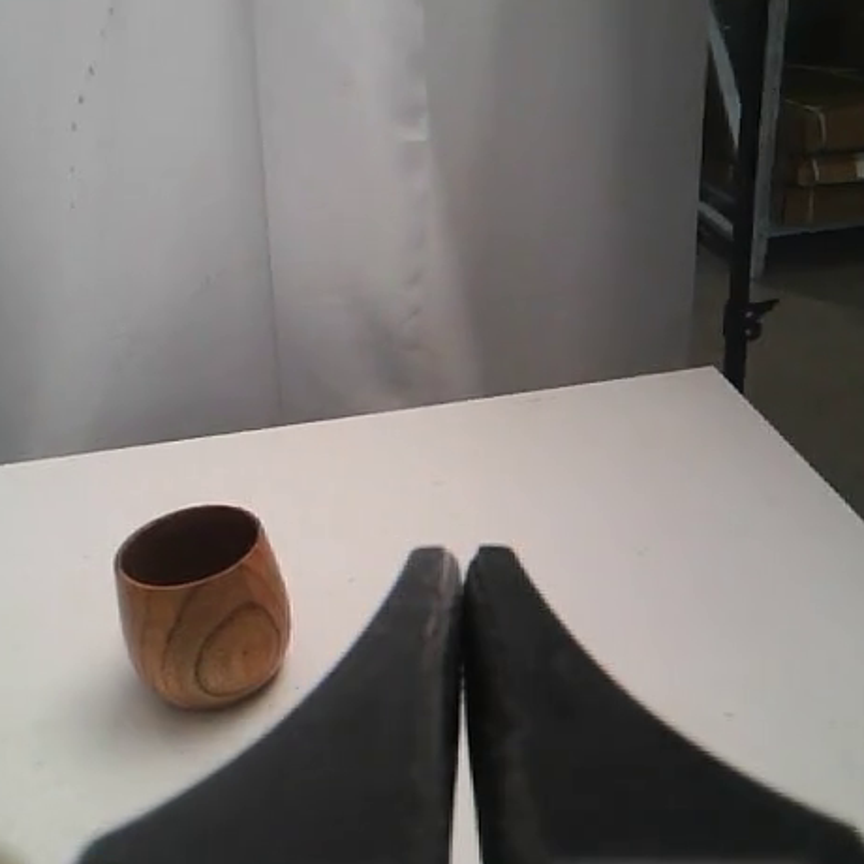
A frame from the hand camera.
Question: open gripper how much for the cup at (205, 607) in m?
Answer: 0.072 meters

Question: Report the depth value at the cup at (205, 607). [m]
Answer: 0.403 meters

